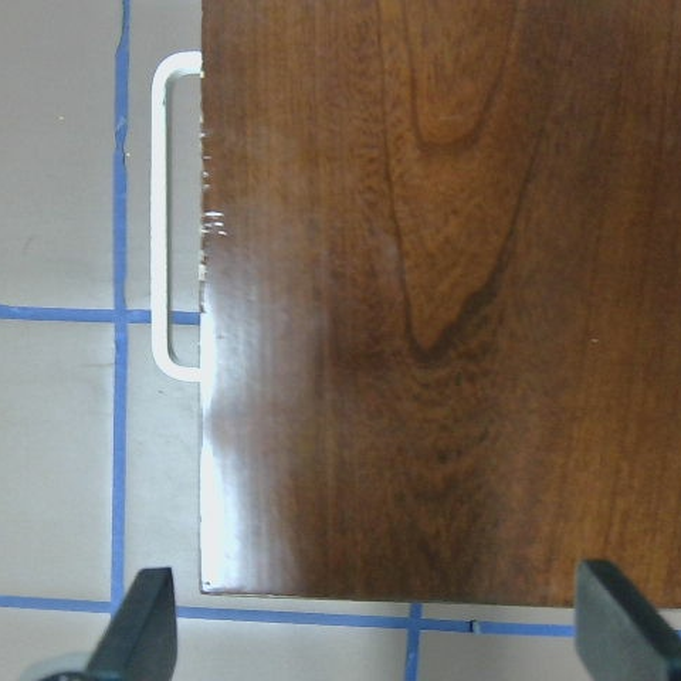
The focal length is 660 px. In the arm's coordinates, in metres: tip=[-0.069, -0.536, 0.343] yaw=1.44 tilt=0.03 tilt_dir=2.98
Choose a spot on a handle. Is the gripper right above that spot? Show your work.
Handle: at (180, 64)
Where the gripper would land: (348, 445)
Offset right in the picture ≈ -0.078 m
Offset up in the picture ≈ 0.184 m
Picture right, in the arm's axes = (cos(yaw), sin(yaw)) = (cos(1.44), sin(1.44)) = (0.130, 0.991)
Picture up, in the arm's axes = (-sin(yaw), cos(yaw)) = (-0.991, 0.130)
Move = offset right × picture right + offset up × picture up = -0.078 × (0.130, 0.991) + 0.184 × (-0.991, 0.130) = (-0.192, -0.053) m
Target = tip + move = (-0.069, -0.536) + (-0.192, -0.053) = (-0.261, -0.589) m
Distance to move = √((-0.192)² + (-0.053)²) = 0.199 m
Lined up (within 0.02 m)? 0.199 ≥ 0.02, so no
